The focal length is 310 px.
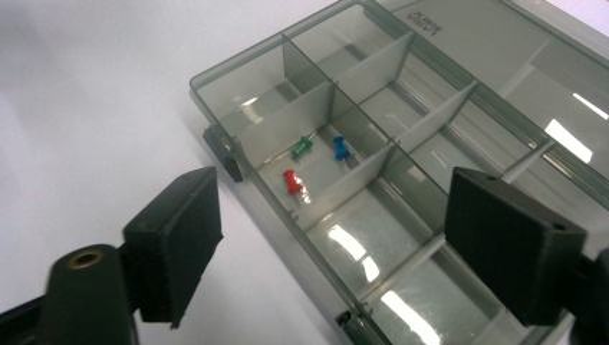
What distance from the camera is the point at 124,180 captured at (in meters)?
0.191

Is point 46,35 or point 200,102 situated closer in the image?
point 200,102

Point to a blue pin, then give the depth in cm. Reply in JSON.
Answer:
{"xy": [339, 150], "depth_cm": 19.2}

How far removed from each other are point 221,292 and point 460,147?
16.8 cm

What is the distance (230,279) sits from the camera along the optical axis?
0.547ft

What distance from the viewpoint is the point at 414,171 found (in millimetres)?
154

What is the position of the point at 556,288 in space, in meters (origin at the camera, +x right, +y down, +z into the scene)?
(0.052, 0.024, 0.063)

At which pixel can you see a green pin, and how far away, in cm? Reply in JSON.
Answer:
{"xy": [302, 148], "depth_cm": 19.5}

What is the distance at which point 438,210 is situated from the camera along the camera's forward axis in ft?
0.525

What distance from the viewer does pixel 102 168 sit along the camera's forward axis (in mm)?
194

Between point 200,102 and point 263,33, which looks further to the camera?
point 263,33

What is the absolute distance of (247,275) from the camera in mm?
168

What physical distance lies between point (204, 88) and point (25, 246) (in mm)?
134

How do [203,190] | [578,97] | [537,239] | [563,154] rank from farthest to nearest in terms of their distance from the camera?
[578,97] > [563,154] > [203,190] > [537,239]

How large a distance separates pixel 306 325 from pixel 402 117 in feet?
0.467

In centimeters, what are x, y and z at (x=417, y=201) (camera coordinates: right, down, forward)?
(6.3, 1.7, 17.5)

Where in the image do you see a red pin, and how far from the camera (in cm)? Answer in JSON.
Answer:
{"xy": [290, 181], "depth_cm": 18.4}

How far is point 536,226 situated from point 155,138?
20.4 cm

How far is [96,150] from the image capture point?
200 mm

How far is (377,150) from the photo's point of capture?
0.176m
